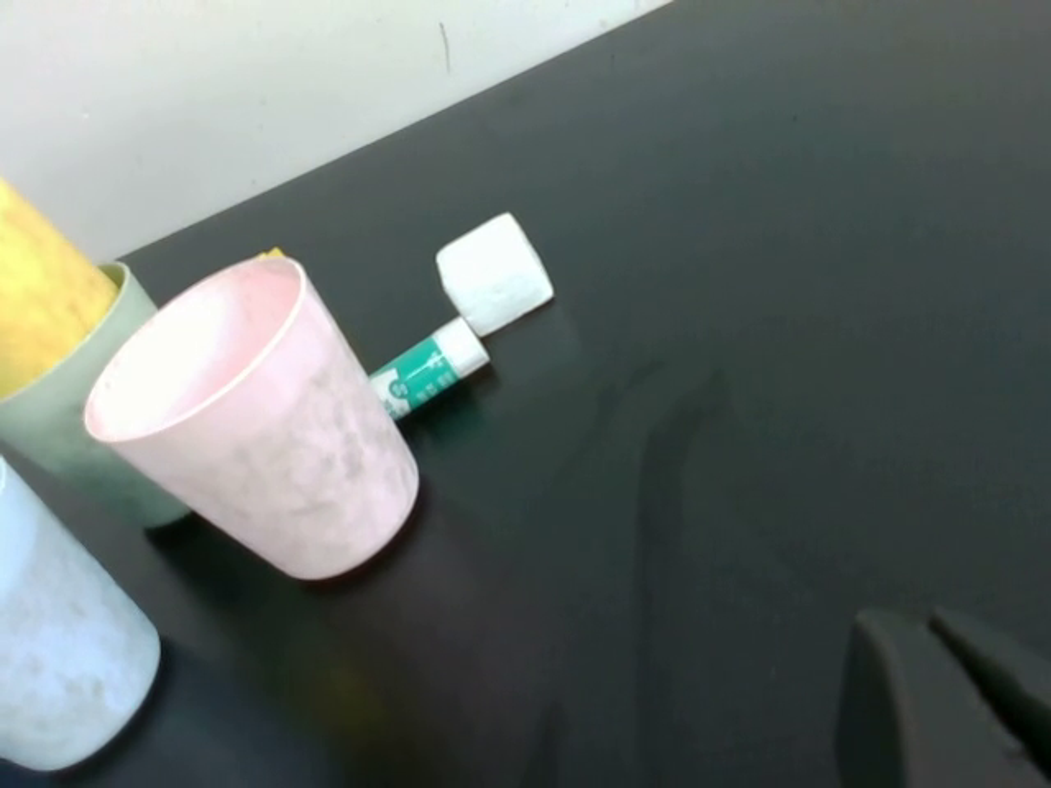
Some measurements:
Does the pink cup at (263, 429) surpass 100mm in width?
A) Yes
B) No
B
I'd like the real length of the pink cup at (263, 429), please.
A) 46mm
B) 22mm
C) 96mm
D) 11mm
C
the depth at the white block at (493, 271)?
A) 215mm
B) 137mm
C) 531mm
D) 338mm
D
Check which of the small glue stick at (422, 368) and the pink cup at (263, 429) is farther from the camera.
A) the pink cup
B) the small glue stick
B
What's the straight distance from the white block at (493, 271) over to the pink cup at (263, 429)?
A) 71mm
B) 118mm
B
